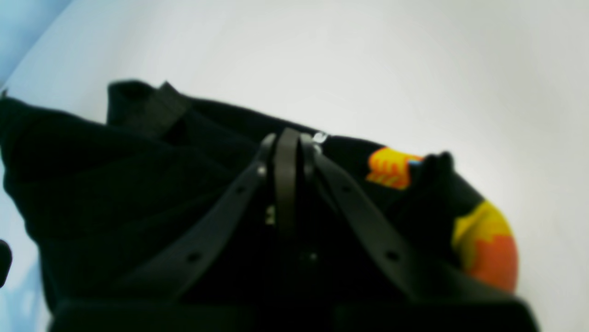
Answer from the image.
The camera sees the spot at column 165, row 311 at a depth of 1.5 in.
The camera sees the spot at column 385, row 263 at a depth of 2.2 in.
The camera sees the spot at column 350, row 211 at a depth of 2.9 in.
The camera sees the spot at column 426, row 283 at a depth of 2.0 in.
The camera sees the spot at column 234, row 206 at a depth of 3.0 in.
